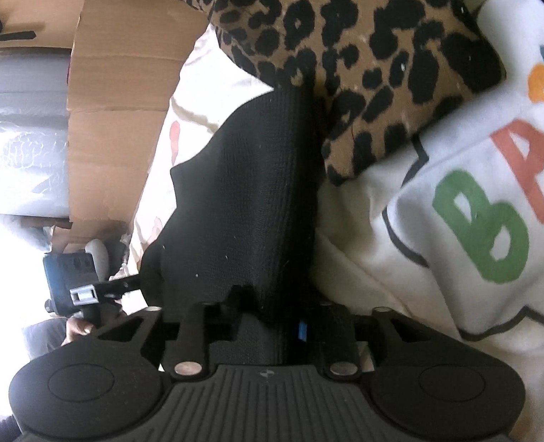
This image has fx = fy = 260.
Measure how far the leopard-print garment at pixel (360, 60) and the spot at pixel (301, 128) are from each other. Roughly 43 millimetres
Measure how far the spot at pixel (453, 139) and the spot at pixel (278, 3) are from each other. Roughly 116 millimetres
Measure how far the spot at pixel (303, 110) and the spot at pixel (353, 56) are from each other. Roughly 36 millimetres
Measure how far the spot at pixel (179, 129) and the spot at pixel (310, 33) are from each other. Roughly 308 millimetres
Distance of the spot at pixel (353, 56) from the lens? Roughly 101 millimetres
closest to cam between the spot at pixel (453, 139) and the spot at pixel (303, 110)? The spot at pixel (453, 139)
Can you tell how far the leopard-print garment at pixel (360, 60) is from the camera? Roughly 99 millimetres
